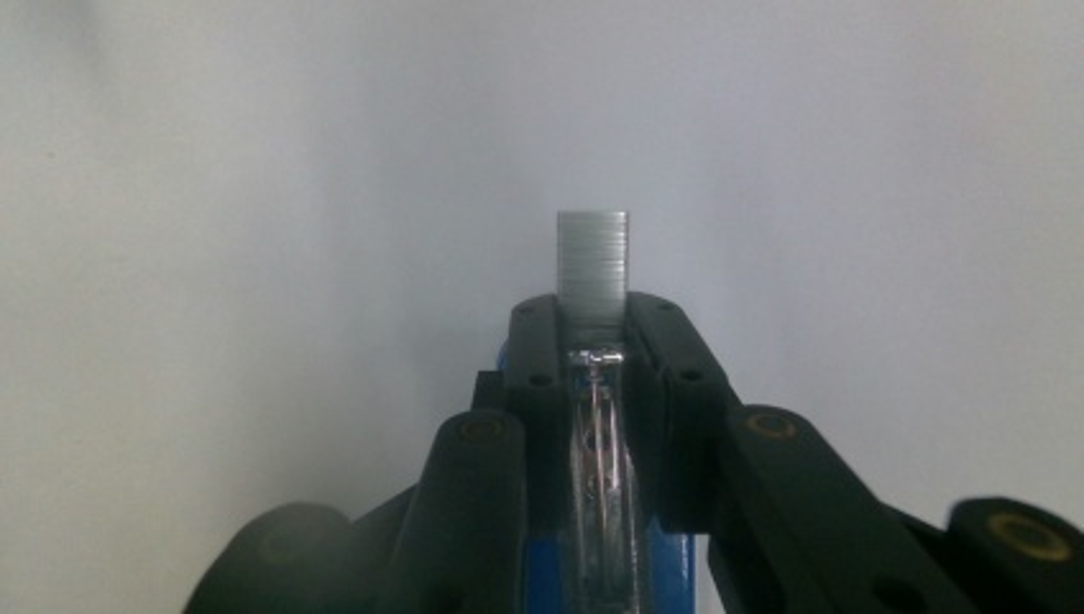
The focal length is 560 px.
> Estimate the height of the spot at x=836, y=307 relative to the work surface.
0 millimetres
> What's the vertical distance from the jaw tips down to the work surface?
59 millimetres
